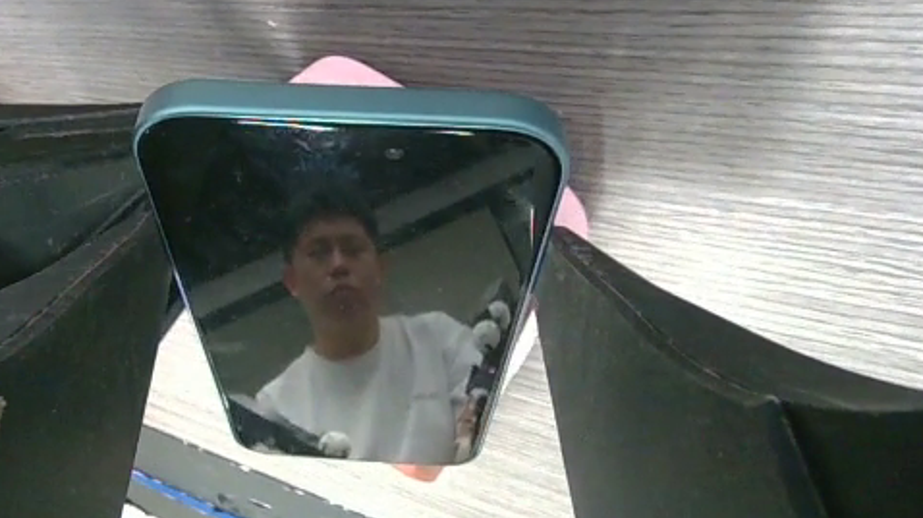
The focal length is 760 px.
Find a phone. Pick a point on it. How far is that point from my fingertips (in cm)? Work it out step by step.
Where the fingertips would meet: at (349, 239), depth: about 14.9 cm
Phone: at (354, 269), depth: about 14.6 cm
Forward = object depth - fingertip depth = 14.6 - 14.9 = -0.3 cm
Right of the fingertips: about 0.1 cm
Down from the fingertips: about 0.5 cm
Total distance = sqrt(forward^2 + right^2 + down^2) = sqrt((-0.3)^2 + 0.1^2 + 0.5^2) = 0.6 cm
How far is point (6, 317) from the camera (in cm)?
9.2
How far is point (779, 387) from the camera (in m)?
0.07
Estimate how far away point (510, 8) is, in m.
0.15
